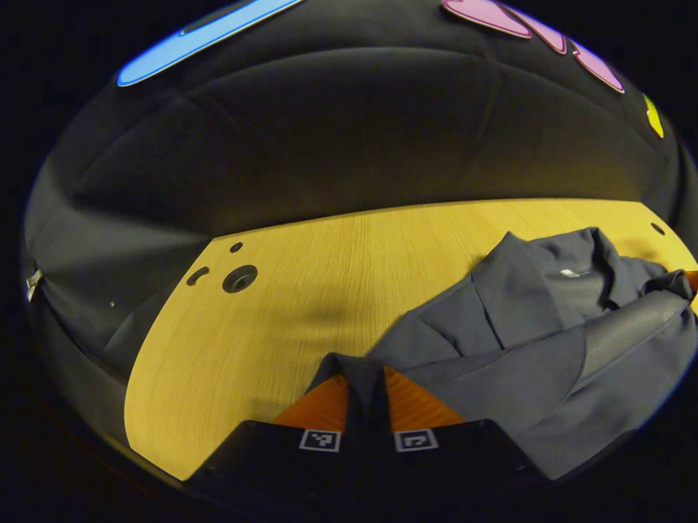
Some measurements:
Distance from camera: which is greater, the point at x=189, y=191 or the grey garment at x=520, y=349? That would be the point at x=189, y=191.
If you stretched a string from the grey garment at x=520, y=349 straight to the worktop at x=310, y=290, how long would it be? Somewhere around 19.8 cm.
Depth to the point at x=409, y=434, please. 6.3 cm.
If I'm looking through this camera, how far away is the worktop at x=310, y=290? The camera is 22.5 cm from the worktop at x=310, y=290.
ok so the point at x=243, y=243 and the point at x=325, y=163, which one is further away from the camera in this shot The point at x=243, y=243 is farther.
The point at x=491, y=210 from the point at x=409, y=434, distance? Somewhere around 30.9 cm.
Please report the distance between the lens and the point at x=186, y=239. 33.8 cm from the camera.
